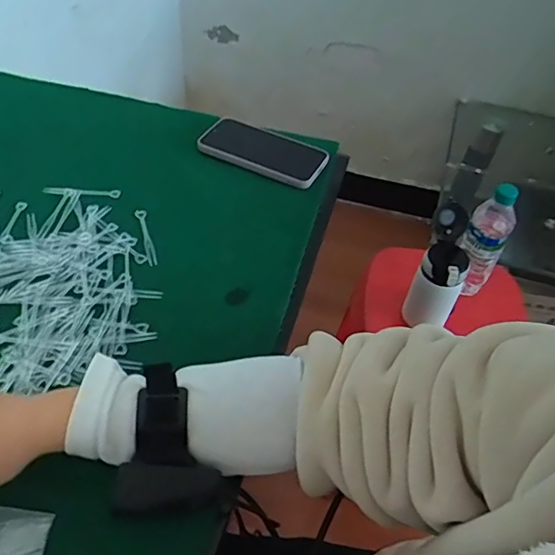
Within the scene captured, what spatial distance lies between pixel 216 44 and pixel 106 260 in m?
1.172

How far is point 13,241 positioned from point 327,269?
1.099 m

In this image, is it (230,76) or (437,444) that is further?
(230,76)

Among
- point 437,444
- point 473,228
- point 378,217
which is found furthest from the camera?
point 378,217

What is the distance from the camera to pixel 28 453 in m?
0.343

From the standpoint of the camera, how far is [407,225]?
170.0cm

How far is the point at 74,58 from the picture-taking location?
1.066 meters

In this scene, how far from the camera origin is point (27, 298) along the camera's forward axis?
1.620ft

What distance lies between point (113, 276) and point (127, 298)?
0.118 ft

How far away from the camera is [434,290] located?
0.805m

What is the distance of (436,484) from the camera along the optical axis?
306 mm

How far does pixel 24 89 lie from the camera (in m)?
0.721

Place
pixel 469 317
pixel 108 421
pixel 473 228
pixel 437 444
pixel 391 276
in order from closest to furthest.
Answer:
pixel 437 444, pixel 108 421, pixel 473 228, pixel 391 276, pixel 469 317

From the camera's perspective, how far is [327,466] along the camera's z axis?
1.189 feet

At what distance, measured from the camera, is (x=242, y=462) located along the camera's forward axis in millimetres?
379

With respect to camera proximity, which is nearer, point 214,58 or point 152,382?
point 152,382

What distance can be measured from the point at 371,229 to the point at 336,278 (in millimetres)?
207

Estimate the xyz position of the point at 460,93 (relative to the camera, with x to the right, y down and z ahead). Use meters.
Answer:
(0.500, -0.505, 1.436)

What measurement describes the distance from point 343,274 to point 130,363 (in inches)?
45.86

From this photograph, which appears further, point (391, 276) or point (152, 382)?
point (391, 276)

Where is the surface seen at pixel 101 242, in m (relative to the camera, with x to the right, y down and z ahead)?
(-0.185, -0.037, 0.549)

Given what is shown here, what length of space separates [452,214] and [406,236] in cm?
89.5

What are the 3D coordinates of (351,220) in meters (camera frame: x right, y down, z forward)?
(0.229, -0.176, 1.615)
